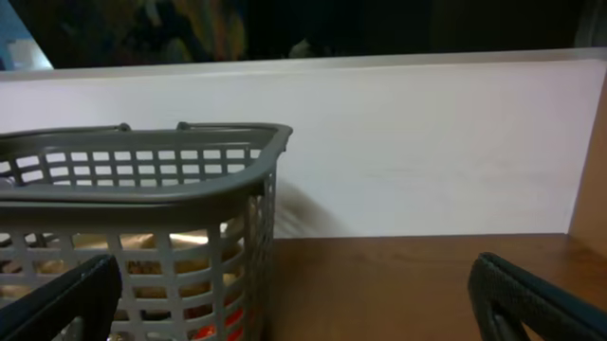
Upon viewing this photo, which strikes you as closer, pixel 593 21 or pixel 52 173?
pixel 52 173

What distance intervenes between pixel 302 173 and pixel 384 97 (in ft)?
0.747

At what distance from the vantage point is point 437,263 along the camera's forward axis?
1.900 ft

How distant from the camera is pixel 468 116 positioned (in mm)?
609

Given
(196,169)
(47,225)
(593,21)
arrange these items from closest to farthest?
(47,225)
(196,169)
(593,21)

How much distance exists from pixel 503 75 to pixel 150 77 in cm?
69.0

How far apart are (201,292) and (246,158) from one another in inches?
10.06

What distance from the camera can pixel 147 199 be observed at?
185 millimetres

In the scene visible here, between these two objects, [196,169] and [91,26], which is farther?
[91,26]

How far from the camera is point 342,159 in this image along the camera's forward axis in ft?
2.107

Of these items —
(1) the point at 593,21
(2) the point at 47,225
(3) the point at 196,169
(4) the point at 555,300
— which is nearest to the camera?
(4) the point at 555,300

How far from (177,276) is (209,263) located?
0.023 m

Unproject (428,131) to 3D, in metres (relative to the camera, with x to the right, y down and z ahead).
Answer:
(0.257, -0.077, 0.620)

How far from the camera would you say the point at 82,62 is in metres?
0.676

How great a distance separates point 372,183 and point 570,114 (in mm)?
409

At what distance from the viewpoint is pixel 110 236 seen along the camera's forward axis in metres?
0.215

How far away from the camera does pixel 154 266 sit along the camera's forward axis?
9.38 inches

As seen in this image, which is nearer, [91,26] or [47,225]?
[47,225]

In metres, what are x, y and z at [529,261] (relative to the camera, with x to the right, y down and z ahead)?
(0.430, 0.174, 0.572)

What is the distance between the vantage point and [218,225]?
0.227m

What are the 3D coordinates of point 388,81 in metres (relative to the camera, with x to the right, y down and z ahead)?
(0.170, -0.170, 0.596)

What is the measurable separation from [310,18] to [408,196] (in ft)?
1.406

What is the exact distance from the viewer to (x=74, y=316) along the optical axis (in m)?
0.073
